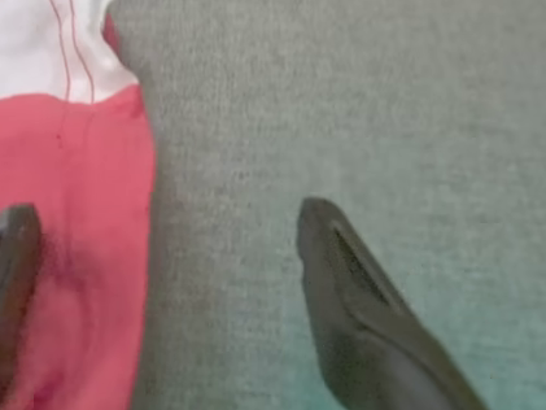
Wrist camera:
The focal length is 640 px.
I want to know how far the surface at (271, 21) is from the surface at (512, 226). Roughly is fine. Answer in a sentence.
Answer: I get 77 mm.
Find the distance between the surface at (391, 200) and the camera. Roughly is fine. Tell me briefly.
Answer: 141 mm, roughly.
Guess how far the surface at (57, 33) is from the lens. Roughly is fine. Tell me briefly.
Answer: Estimated at 159 mm.
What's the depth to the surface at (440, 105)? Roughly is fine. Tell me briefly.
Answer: Maybe 159 mm.
